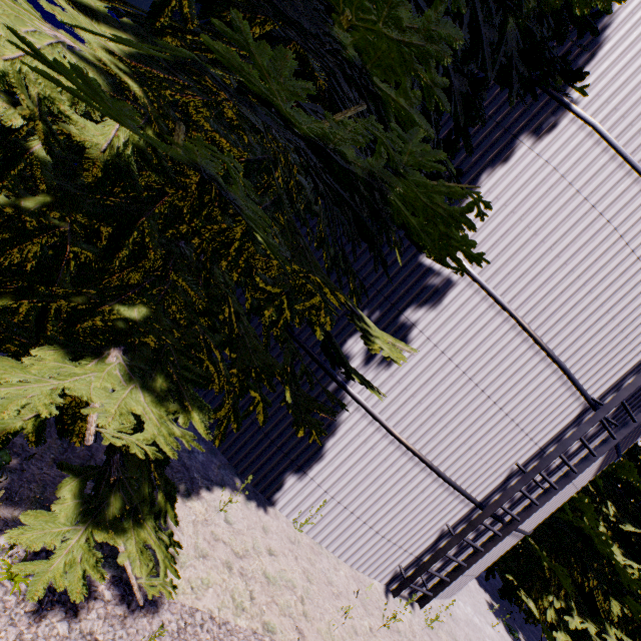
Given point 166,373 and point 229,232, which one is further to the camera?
point 229,232

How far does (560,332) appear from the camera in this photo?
5914 millimetres

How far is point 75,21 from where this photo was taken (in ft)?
8.82

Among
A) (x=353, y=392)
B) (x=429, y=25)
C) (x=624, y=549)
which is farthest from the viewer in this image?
(x=624, y=549)

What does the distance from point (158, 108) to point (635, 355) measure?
28.7 feet

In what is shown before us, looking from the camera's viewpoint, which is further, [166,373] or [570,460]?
[570,460]

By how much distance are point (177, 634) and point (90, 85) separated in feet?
16.8

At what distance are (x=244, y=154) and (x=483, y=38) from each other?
2.89 metres

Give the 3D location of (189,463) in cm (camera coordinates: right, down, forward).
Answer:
(-234, 255, 573)

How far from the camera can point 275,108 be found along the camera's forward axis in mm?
2250

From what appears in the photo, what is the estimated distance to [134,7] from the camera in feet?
13.1

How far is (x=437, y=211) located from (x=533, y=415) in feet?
17.4

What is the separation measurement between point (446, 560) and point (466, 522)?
126cm

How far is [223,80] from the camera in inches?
134

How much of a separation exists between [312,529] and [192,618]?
309 centimetres

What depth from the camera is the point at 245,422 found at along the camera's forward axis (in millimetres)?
6469

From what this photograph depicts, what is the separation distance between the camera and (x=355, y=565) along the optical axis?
22.3 feet

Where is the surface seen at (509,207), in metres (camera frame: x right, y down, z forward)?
(3.32, -1.98, 5.63)

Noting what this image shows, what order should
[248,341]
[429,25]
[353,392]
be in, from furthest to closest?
[353,392], [248,341], [429,25]

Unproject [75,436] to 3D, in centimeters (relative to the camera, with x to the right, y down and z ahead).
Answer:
(-255, 120, 333)

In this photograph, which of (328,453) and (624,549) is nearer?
(328,453)

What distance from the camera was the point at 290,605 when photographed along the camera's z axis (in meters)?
5.02

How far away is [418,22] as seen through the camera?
2.13 m
